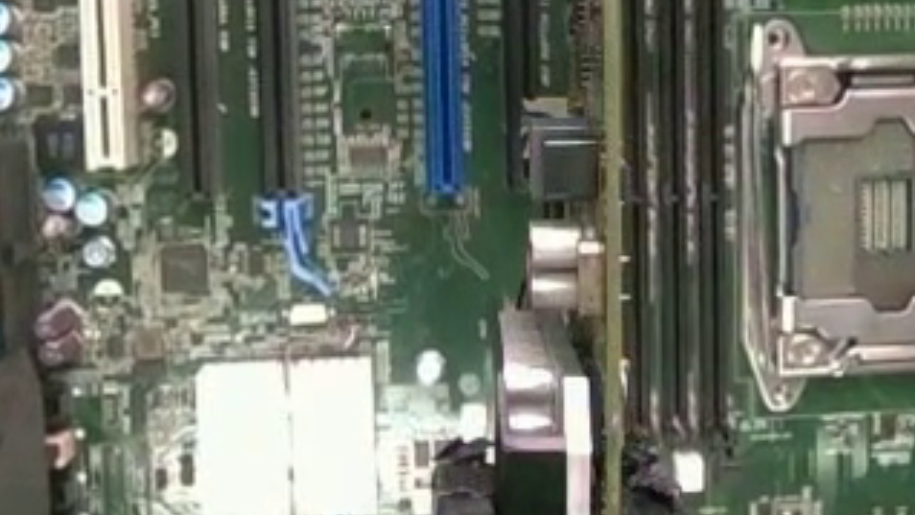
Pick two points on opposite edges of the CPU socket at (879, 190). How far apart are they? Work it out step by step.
Physical size: about 8.4 cm
Opposite edges: (877, 57), (882, 373)
Size in the image = sqrt((882 - 877)^2 + (373 - 57)^2) = 316 px
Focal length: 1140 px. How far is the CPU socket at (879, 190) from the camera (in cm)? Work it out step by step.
Depth = focal length * physical size / size in the image = 1140 * 8.4 / 316 = 30.3 cm
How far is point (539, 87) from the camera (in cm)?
29.0
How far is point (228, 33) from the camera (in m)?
0.284
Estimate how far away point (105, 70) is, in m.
0.272
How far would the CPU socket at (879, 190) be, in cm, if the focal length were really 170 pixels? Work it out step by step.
Depth = focal length * physical size / size in the image = 170 * 8.4 / 316 = 4.5 cm
